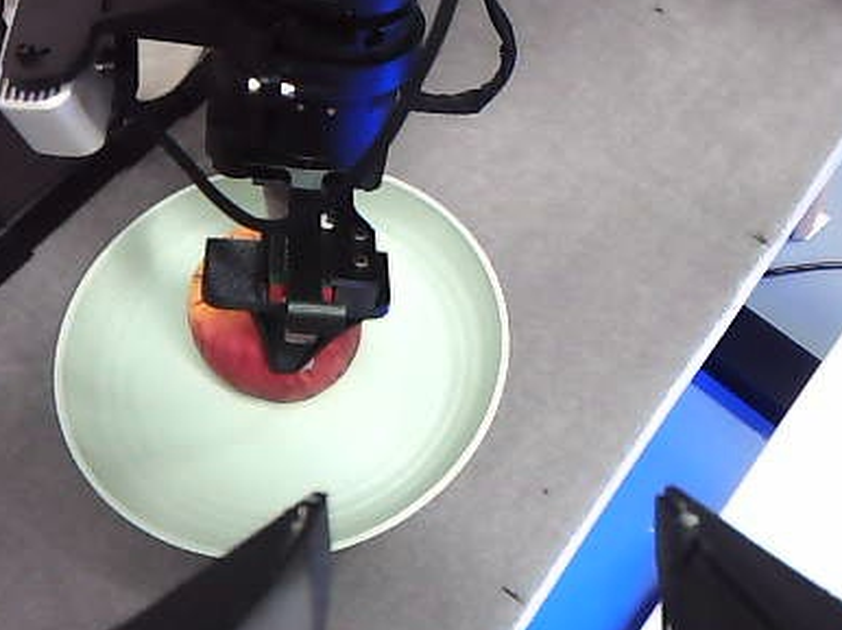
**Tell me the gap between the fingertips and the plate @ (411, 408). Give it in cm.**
approximately 33.0 cm

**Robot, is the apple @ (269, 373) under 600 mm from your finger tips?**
yes

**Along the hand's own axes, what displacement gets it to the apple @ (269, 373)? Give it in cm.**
9.3 cm to the left, 9.0 cm down and 26.8 cm forward

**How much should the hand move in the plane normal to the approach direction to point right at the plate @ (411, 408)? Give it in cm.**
3.9 cm to the left and 12.3 cm down

